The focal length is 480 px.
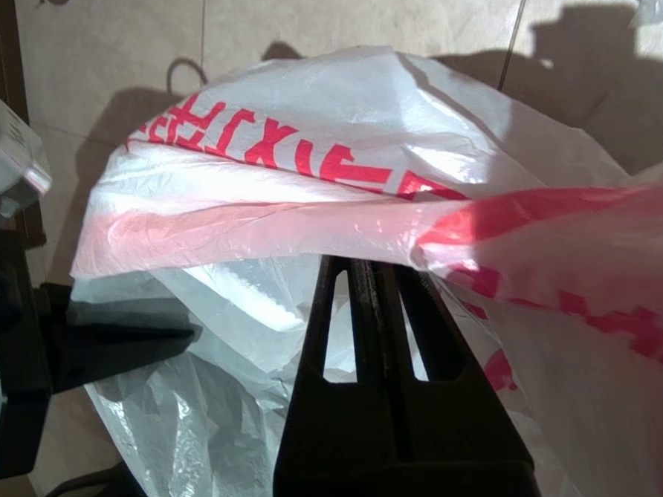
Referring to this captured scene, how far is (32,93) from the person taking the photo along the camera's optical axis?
0.645 meters

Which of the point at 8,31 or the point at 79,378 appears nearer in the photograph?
the point at 79,378

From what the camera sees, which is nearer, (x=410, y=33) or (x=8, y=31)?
(x=410, y=33)

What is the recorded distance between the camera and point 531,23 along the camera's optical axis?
0.359 metres

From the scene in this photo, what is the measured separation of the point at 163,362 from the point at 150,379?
0.034 ft

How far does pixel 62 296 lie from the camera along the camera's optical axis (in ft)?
0.756

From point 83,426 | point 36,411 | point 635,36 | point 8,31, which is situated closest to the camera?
point 36,411

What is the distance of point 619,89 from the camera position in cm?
34.9

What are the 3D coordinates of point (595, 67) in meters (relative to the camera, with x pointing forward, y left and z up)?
(0.351, -0.193, 0.133)

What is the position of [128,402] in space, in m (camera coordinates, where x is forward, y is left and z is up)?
(0.252, 0.108, -0.081)

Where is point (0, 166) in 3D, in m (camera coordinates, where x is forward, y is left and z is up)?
(0.153, 0.106, 0.026)

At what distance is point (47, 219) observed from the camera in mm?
719

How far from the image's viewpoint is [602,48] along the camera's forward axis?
1.134 ft

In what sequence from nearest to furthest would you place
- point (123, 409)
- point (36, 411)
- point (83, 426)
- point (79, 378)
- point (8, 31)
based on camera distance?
point (36, 411)
point (79, 378)
point (123, 409)
point (8, 31)
point (83, 426)

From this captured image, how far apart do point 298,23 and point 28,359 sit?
37.1 centimetres

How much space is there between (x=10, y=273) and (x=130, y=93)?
0.422 meters

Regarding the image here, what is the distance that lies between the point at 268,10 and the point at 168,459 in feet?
1.283

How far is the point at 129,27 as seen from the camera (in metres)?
0.534

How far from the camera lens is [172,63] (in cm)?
52.3

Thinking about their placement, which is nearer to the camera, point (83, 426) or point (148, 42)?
point (148, 42)

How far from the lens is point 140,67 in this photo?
0.546 metres

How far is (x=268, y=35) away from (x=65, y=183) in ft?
1.313

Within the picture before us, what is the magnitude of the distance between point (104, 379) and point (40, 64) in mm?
548
